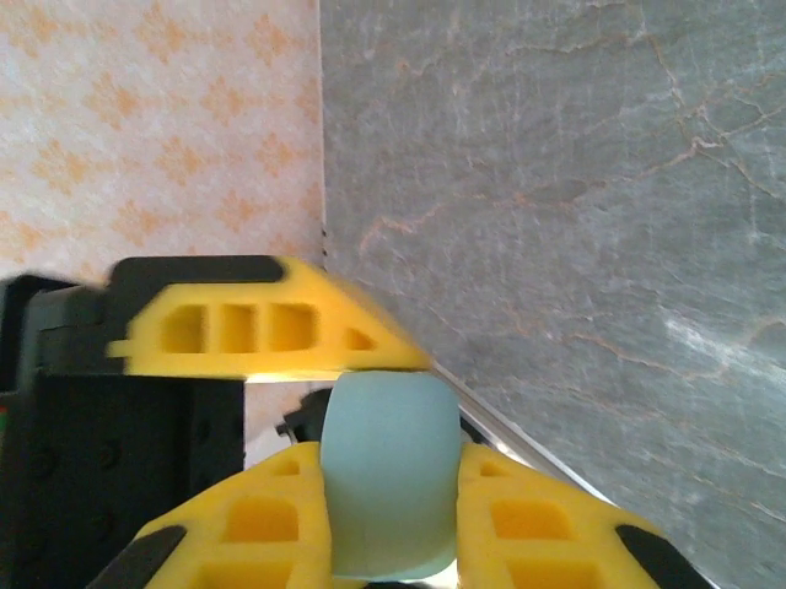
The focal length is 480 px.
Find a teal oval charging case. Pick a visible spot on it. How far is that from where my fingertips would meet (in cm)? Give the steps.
Where the fingertips would meet: at (399, 470), depth ≈ 9.3 cm
Teal oval charging case: at (387, 466), depth ≈ 7.9 cm
Ahead = object depth - fingertip depth = 7.9 - 9.3 = -1.4 cm
Right of the fingertips ≈ -0.2 cm
Down from the fingertips ≈ -0.6 cm
Straight-line distance = sqrt(ahead^2 + right^2 + down^2) = sqrt((-1.4)^2 + (-0.2)^2 + (-0.6)^2) = 1.5 cm
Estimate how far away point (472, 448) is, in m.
0.085
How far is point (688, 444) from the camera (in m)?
0.277
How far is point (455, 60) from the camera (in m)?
0.373
